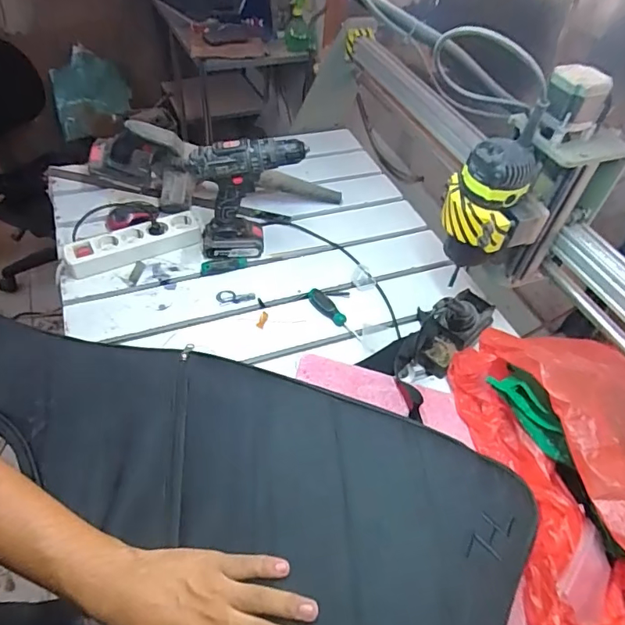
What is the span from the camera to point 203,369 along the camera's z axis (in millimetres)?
574

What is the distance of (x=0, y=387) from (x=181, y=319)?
0.268 meters

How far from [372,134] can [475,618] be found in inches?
46.14

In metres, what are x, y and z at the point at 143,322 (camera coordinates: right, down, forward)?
(-0.272, 0.016, 0.770)

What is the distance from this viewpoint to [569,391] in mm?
530

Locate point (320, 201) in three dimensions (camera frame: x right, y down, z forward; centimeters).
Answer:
(1.7, -22.8, 99.0)

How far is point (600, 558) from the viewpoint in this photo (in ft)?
1.709

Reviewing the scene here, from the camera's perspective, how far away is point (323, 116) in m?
1.310

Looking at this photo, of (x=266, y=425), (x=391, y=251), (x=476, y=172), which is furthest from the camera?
(x=391, y=251)

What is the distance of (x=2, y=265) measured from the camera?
184.2 centimetres

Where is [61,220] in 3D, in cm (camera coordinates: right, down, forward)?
(-47.2, -17.3, 90.2)

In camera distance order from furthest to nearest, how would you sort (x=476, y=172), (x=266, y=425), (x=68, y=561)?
(x=476, y=172)
(x=266, y=425)
(x=68, y=561)

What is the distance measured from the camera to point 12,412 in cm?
55.7

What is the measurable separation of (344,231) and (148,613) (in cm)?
71.5

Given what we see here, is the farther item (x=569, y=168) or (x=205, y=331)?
(x=205, y=331)

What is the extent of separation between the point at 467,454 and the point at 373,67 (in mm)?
889

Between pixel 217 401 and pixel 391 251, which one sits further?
pixel 391 251

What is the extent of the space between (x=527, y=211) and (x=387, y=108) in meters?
0.684

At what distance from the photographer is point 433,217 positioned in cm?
121.7

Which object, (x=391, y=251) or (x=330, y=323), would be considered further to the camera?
(x=391, y=251)

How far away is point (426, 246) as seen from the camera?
0.938m

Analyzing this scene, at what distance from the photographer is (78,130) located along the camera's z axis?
198.3 centimetres

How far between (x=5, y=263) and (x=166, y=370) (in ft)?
5.366
